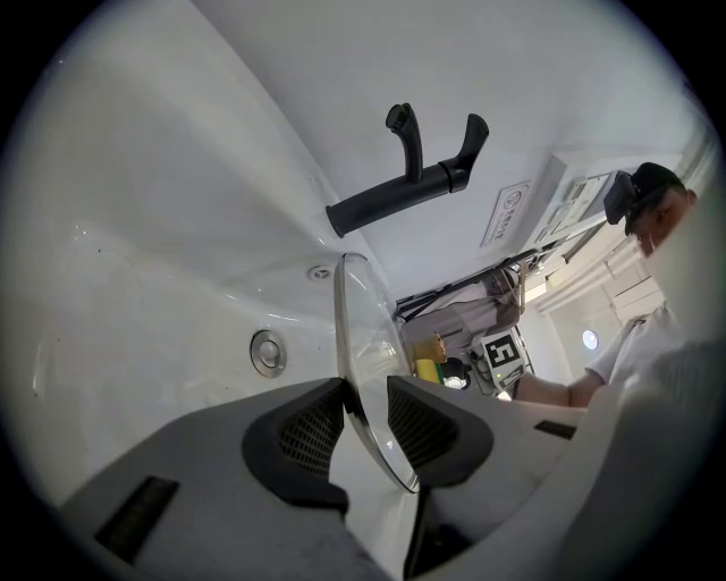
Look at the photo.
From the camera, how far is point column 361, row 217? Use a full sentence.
The estimated depth of point column 361, row 217 from the camera is 20.2 centimetres.
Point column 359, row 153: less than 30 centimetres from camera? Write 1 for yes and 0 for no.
1
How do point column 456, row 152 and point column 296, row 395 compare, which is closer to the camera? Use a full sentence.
Of point column 456, row 152 and point column 296, row 395, the shallower in depth is point column 296, row 395.
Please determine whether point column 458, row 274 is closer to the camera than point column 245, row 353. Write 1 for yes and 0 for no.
0
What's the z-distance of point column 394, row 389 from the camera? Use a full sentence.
The estimated depth of point column 394, row 389 from the camera is 8.9 centimetres.
